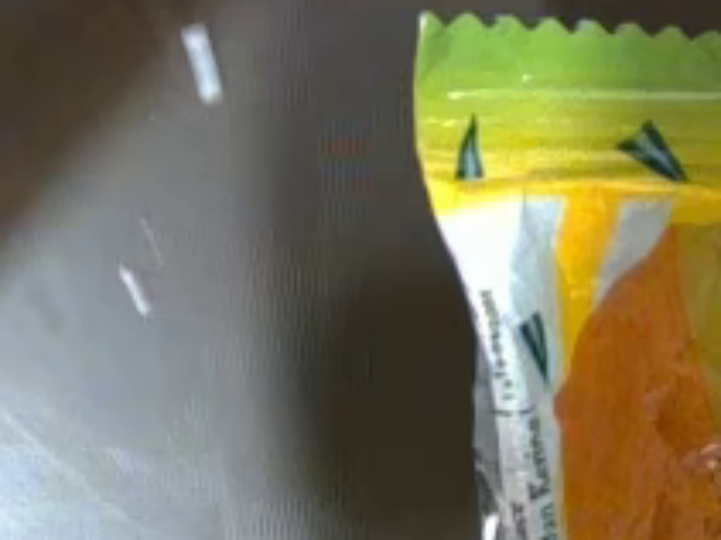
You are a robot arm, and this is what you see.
### Estimate the camera's range to the spot at pixel column 5, row 11.
[A] 0.06 meters
[B] 0.10 meters
[B]

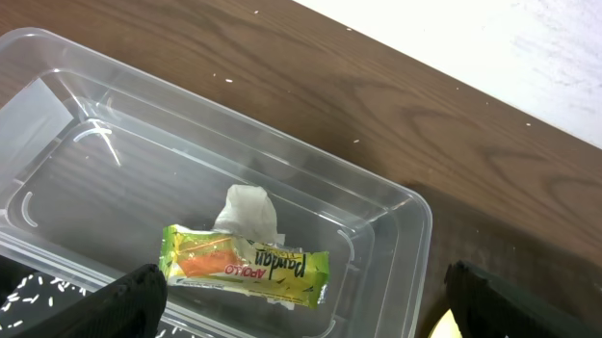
### Estimate the camera's range to the spot at pixel column 515, row 246.
[A] 0.67 meters
[B] 0.35 meters
[B]

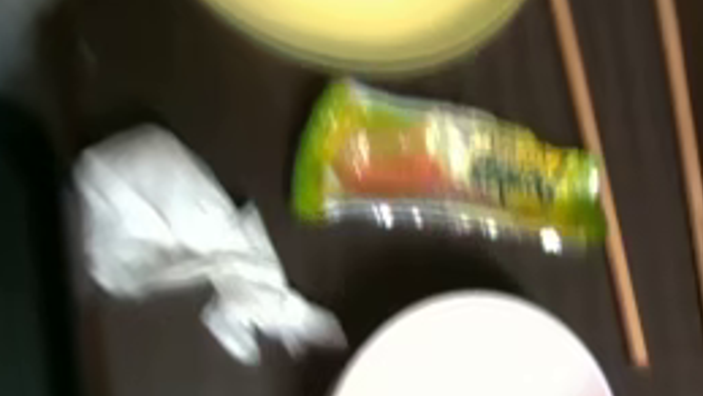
### Estimate the camera's range to the spot at pixel column 42, row 180.
[A] 0.31 meters
[B] 0.47 meters
[A]

